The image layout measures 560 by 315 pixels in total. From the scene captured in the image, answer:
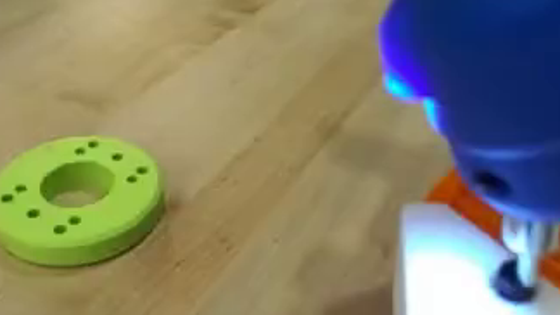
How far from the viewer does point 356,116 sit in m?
0.468

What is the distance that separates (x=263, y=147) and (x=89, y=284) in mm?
144

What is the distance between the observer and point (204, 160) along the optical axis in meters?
0.423

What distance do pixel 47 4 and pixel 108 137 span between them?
19.2 cm

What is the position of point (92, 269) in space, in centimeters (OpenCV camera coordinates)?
(-9.6, 5.8, 35.1)

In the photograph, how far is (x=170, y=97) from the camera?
0.472 meters

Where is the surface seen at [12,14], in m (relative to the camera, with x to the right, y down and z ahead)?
(-0.212, -0.116, 0.542)

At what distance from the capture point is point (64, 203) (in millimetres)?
383

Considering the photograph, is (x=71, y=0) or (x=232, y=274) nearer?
(x=232, y=274)

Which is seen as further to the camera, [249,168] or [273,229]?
[249,168]

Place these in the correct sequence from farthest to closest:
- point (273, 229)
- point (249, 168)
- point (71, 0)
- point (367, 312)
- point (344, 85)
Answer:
point (71, 0), point (344, 85), point (249, 168), point (273, 229), point (367, 312)

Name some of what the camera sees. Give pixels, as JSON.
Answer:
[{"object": "green ring disc", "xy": [73, 198]}]

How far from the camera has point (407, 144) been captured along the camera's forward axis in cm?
44.7

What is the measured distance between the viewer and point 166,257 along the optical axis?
0.359m

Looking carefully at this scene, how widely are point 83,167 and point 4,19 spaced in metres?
0.217

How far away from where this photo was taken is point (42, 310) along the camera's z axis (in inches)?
13.01

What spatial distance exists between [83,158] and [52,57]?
0.148 metres

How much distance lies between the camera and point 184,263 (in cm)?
35.6
